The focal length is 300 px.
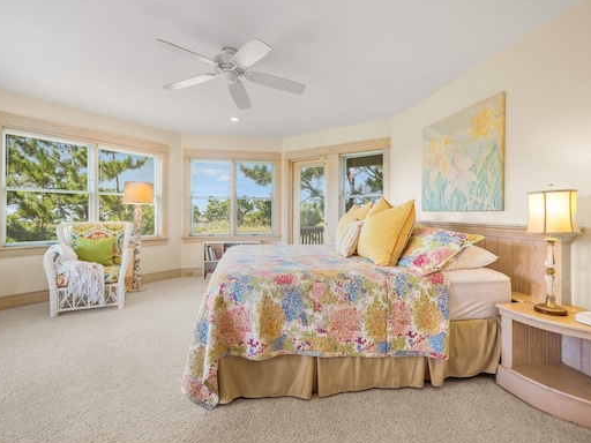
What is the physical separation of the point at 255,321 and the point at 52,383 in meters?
1.42

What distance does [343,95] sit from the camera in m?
3.46

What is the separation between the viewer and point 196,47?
2480mm

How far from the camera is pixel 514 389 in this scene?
172 centimetres

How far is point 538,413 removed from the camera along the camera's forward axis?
5.14 feet

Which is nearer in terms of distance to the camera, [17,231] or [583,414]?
[583,414]

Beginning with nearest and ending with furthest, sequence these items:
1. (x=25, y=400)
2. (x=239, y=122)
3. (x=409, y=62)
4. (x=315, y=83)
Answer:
(x=25, y=400)
(x=409, y=62)
(x=315, y=83)
(x=239, y=122)

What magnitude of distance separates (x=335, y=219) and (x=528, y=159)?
2887mm

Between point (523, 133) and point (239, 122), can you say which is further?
point (239, 122)

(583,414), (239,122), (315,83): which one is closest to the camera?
(583,414)

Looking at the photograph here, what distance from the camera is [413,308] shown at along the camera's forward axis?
180cm

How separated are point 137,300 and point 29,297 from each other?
49.4 inches

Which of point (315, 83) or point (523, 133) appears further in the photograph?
point (315, 83)

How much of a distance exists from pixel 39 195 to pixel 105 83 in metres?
1.81

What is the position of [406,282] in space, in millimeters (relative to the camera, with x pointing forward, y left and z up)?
(1828, -698, -379)

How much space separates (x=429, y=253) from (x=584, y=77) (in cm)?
143

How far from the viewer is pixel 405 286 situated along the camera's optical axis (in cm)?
182

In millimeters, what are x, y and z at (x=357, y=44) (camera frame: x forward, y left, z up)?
(2400, -504, 1433)

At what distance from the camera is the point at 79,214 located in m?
4.16

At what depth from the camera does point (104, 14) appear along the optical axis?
2094mm

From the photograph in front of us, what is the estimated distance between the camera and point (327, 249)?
3024mm

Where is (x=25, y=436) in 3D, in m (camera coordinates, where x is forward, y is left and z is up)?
(1.43, 1.29, -1.03)

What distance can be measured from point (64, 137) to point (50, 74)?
3.90 feet
